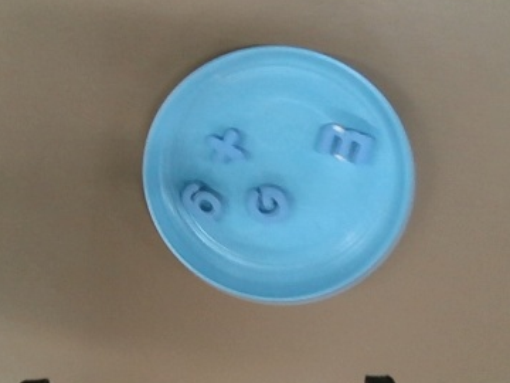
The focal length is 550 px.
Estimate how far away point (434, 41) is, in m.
0.381
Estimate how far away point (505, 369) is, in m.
0.457
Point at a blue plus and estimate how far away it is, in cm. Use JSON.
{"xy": [227, 146], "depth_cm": 41.6}
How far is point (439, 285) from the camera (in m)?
0.440
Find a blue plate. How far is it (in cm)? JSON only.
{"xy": [279, 163], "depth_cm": 42.0}
